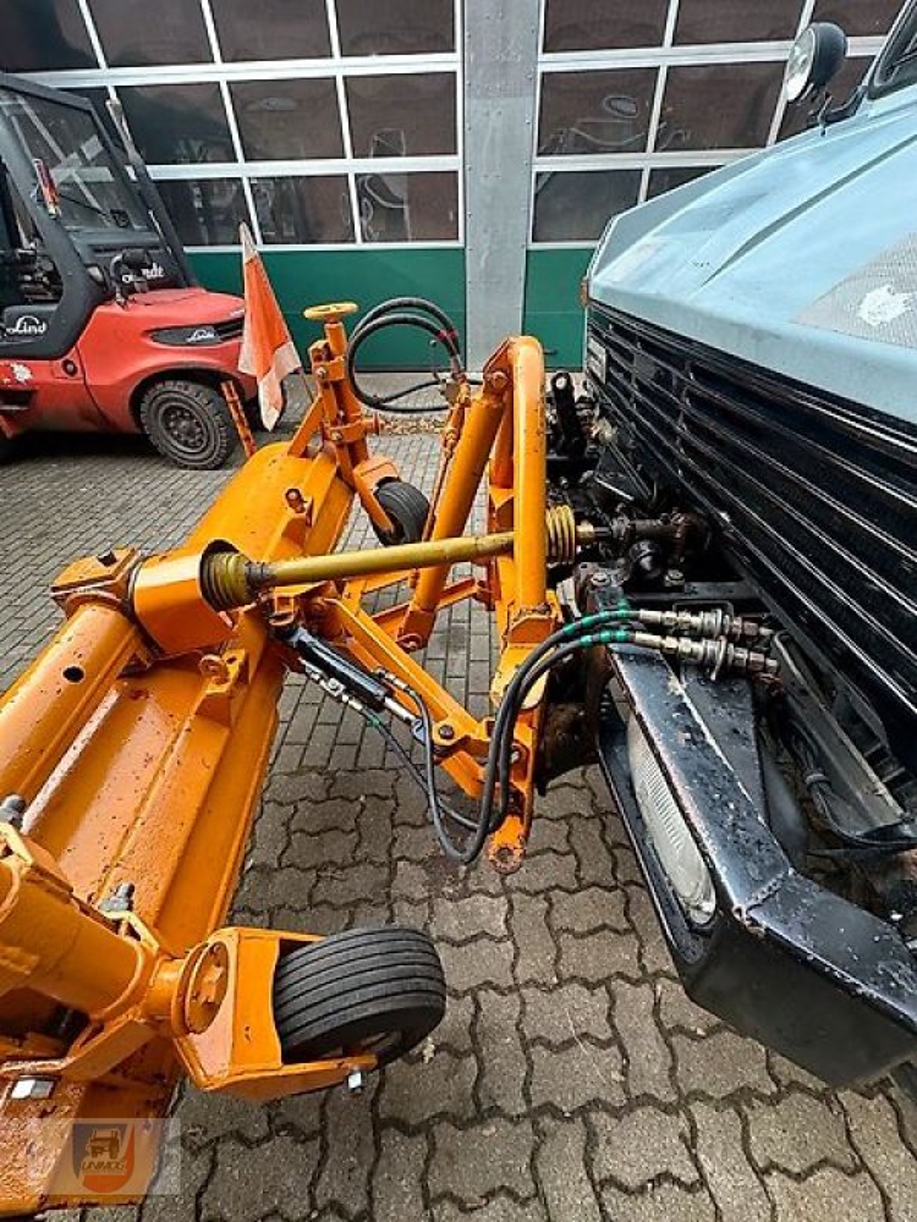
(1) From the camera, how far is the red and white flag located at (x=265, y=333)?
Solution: 1.67 m.
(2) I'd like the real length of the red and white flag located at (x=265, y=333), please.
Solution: 0.46 m.
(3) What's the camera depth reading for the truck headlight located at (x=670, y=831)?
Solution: 0.93 m.
